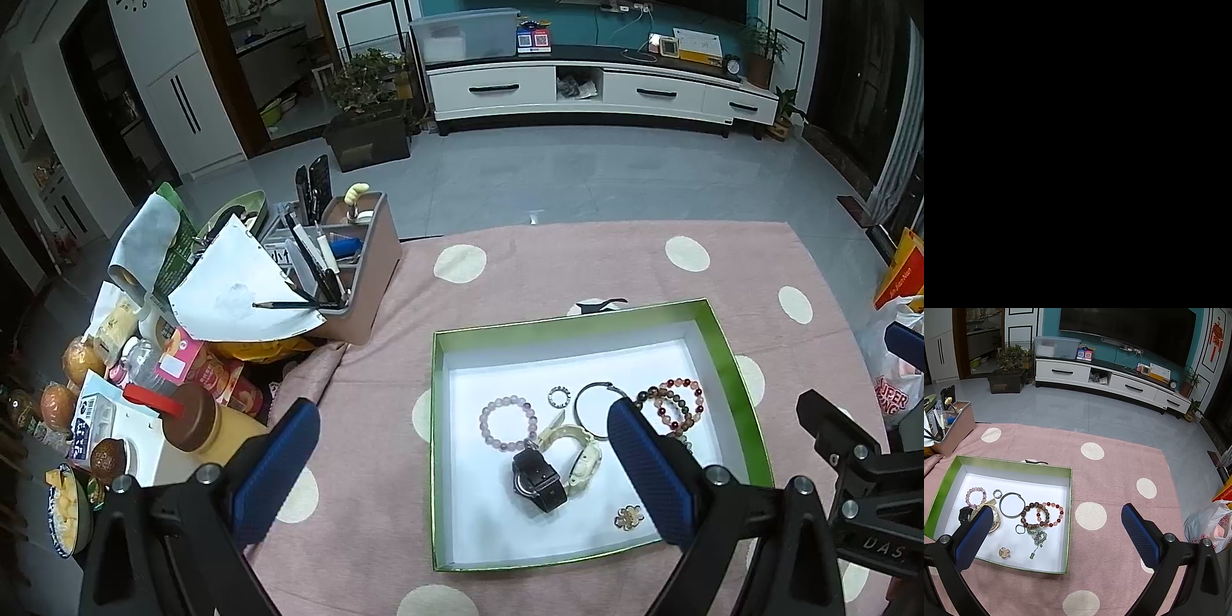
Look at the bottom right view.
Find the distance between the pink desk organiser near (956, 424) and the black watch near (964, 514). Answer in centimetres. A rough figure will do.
30 centimetres
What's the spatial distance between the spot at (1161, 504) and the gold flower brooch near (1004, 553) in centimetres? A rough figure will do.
41 centimetres
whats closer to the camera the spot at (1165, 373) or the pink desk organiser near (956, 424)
the pink desk organiser near (956, 424)
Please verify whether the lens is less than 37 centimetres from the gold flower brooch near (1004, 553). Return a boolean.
true
